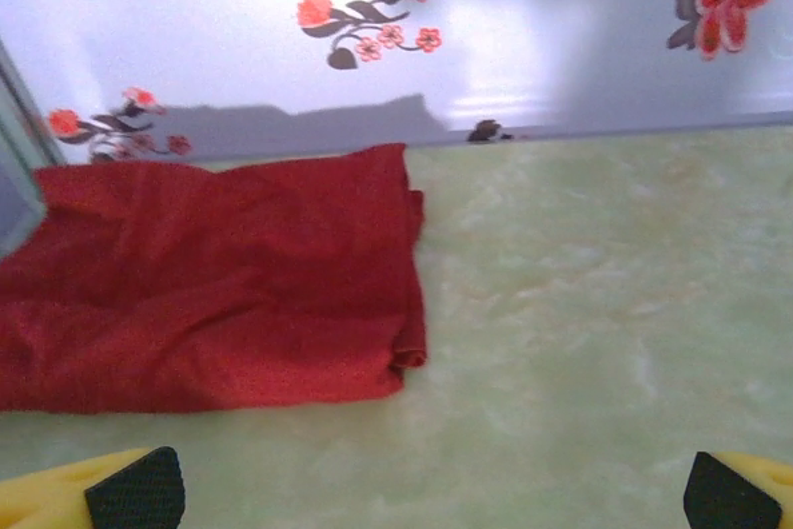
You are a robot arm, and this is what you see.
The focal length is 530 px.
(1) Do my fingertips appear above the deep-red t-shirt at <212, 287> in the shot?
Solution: no
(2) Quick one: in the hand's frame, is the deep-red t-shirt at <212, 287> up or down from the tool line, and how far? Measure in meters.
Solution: 0.070 meters down
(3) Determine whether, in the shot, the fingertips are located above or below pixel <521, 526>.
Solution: above
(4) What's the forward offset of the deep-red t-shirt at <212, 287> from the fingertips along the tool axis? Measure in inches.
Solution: 6.9 inches
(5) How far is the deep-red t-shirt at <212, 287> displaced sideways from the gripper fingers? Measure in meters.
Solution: 0.120 meters left
